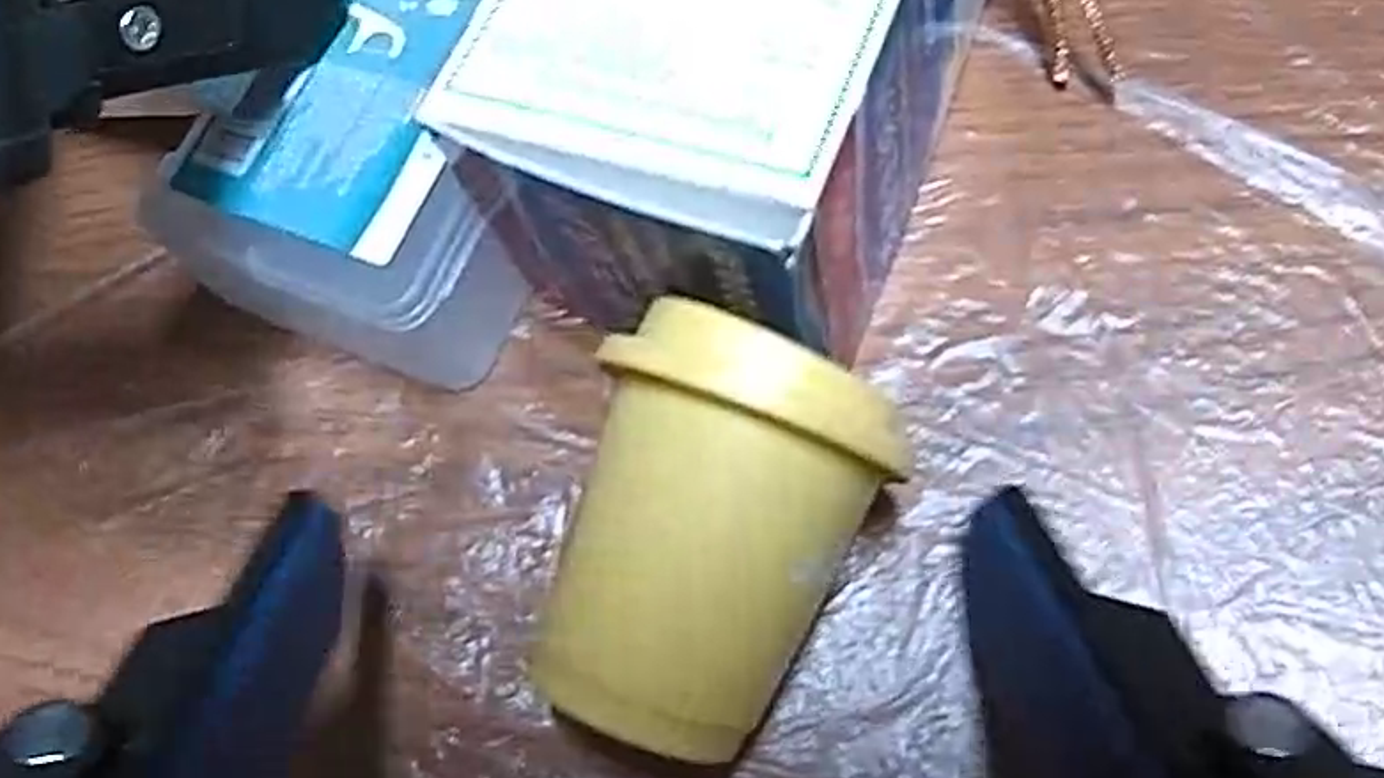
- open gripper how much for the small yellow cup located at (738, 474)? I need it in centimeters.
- 2.7 cm
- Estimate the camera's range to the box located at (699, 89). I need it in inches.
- 4.3 in
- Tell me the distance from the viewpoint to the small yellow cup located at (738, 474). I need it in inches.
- 4.1 in
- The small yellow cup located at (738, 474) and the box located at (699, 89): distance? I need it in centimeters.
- 3.8 cm
